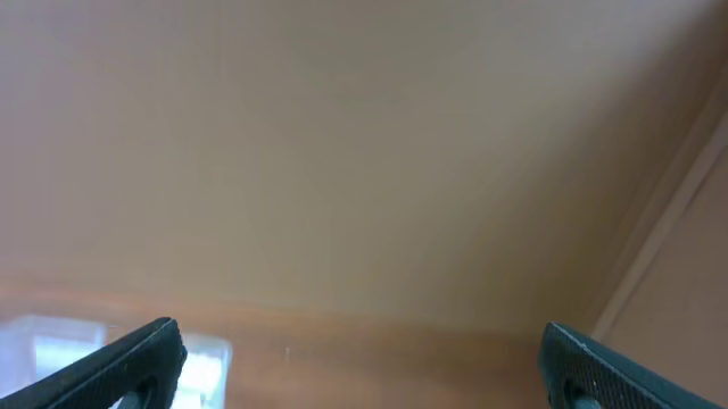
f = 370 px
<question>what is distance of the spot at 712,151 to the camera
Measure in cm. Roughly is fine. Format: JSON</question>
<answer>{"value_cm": 59}</answer>
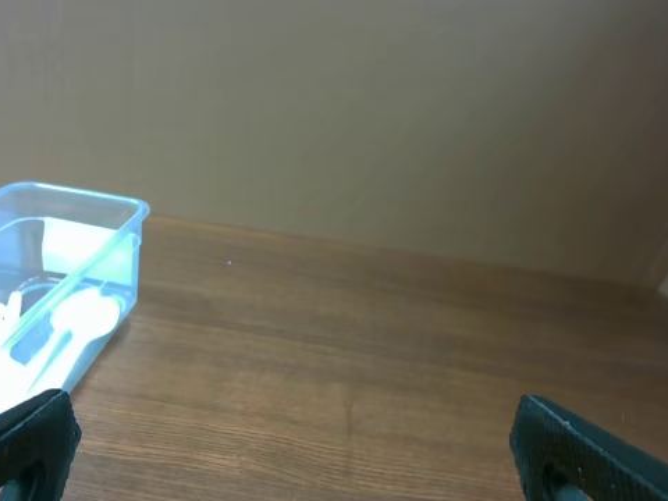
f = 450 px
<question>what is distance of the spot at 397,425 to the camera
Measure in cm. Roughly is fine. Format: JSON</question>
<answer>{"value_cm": 35}</answer>
